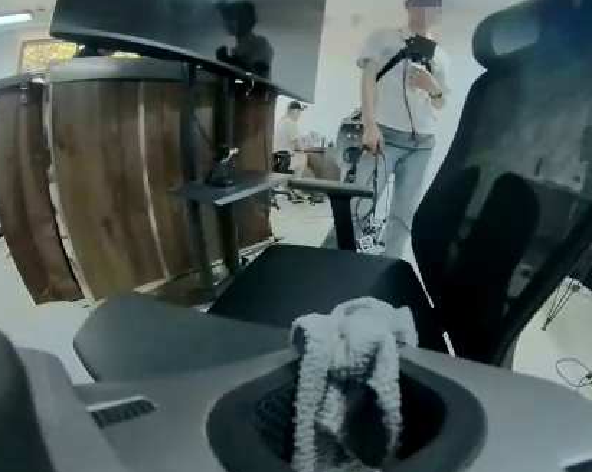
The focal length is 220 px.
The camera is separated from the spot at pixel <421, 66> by 0.750 meters.
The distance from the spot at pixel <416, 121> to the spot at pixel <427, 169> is 0.249 meters.
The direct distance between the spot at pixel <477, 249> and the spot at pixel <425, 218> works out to 0.230 meters.
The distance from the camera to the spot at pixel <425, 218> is 0.457 meters.
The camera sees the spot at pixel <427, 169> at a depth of 0.944 meters.
